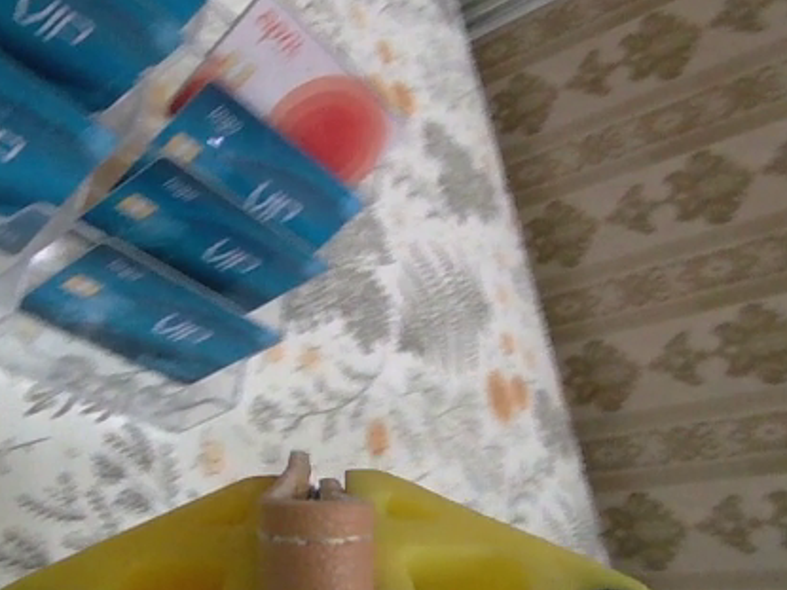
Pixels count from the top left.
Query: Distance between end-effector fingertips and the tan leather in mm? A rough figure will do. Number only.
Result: 35
